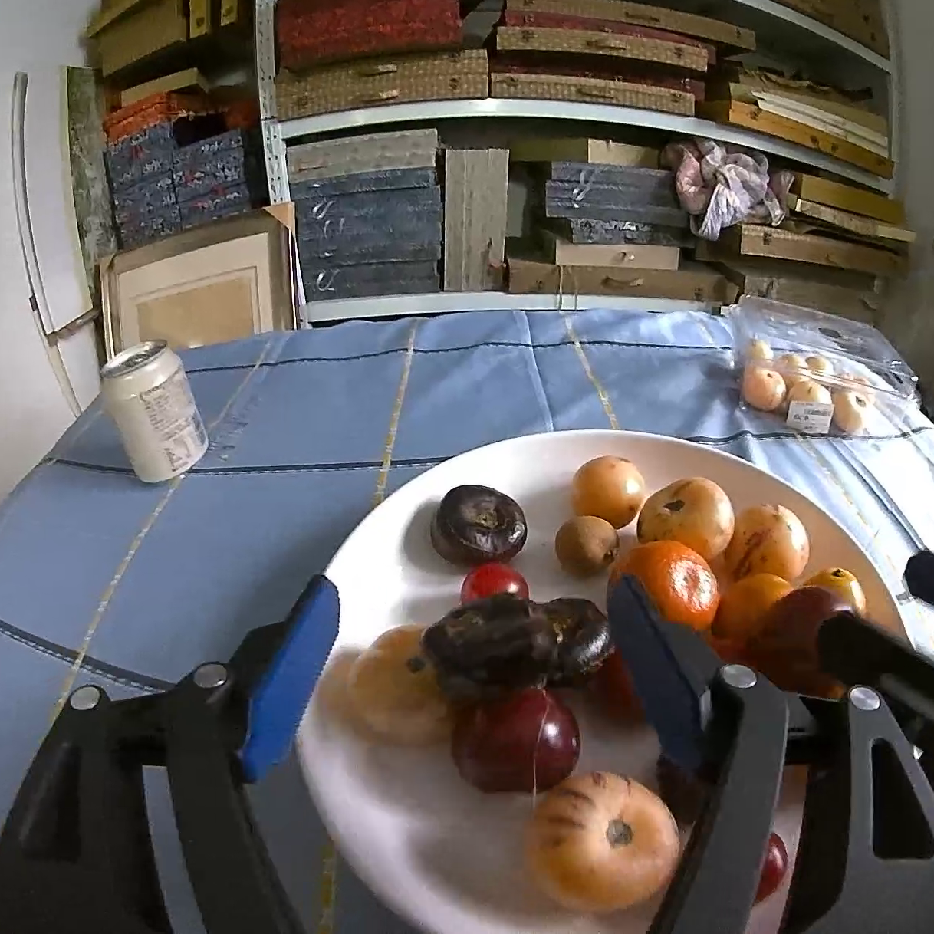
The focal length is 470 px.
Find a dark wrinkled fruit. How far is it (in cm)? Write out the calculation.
Pixel: (476, 524)
Edge pixels: (431, 525), (526, 525)
Apparent span = 526 - 431 = 95 px
Actual span: about 4.4 cm
Depth = focal length * actual span / apparent span = 470 * 4.4 / 95 = 21.8 cm
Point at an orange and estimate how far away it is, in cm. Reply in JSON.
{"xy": [676, 579], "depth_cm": 16.4}
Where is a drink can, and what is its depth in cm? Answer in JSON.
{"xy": [144, 385], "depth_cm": 25.2}
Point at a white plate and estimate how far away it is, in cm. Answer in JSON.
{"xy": [434, 845], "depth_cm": 11.4}
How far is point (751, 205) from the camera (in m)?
0.973
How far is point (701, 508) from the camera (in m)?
0.196
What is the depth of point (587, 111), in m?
0.924
